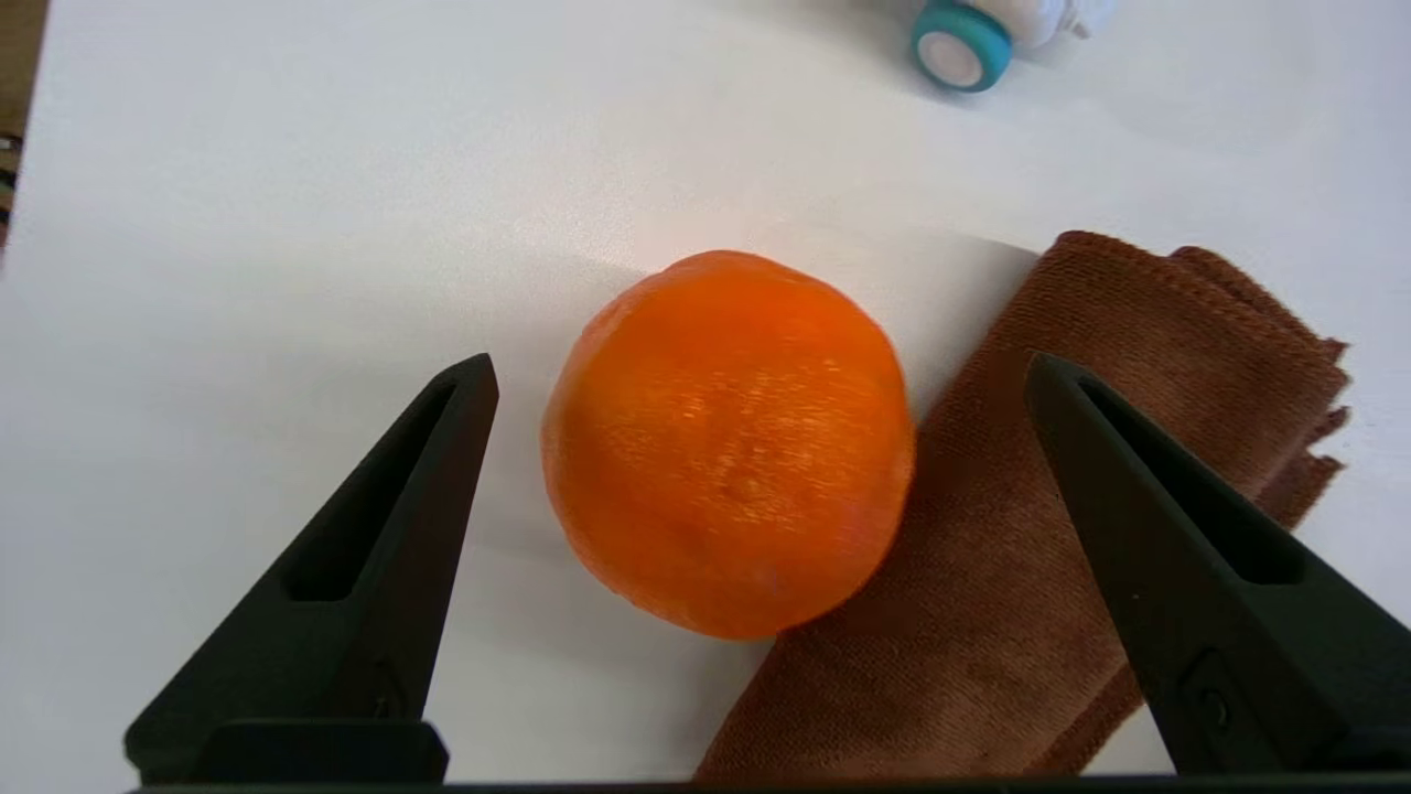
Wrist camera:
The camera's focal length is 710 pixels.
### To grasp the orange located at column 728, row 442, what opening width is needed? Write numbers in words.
Sixty-five millimetres.

